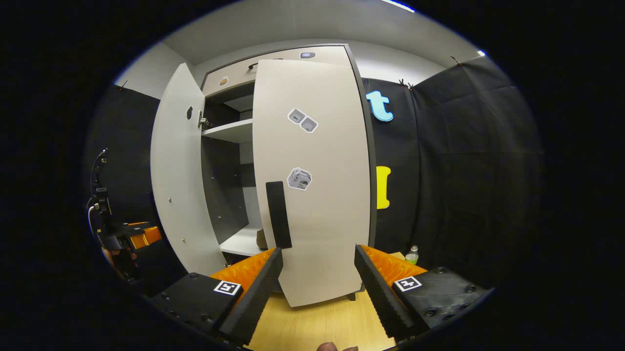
- closer to viewer point <339, 65> vs point <433, 106>: point <339, 65>
- point <191, 190> z-depth: 341 millimetres
- point <378, 142> depth from viewpoint: 982 millimetres
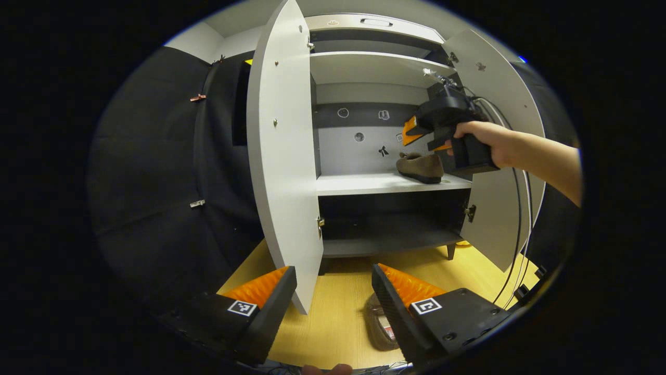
- closer to viewer the brown shoe located at <420, 167> vs point <430, 289>: point <430, 289>
- point <296, 194> z-depth: 244 millimetres
- point <375, 310> depth from viewpoint: 309 millimetres
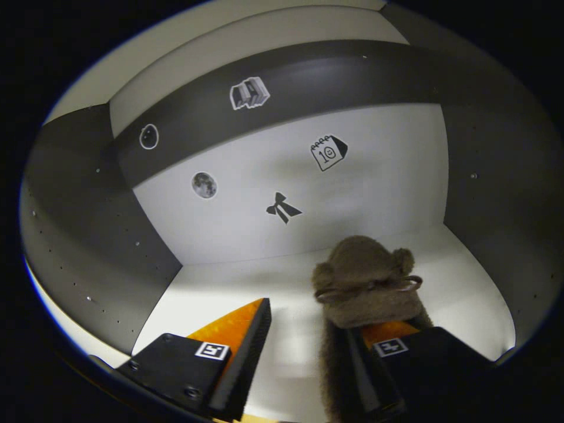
- point <184, 148> z-depth: 222 millimetres
- point <200, 134> depth from viewpoint: 211 millimetres
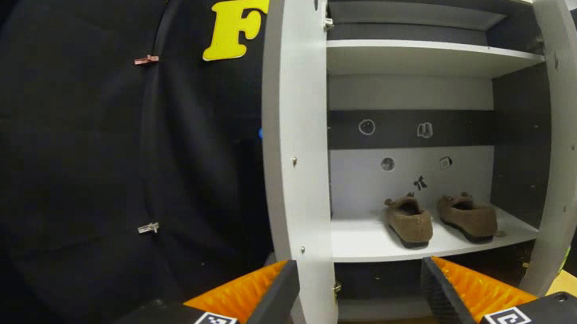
- point <554, 150> z-depth: 295 millimetres
- point <401, 202> depth from viewpoint: 577 millimetres
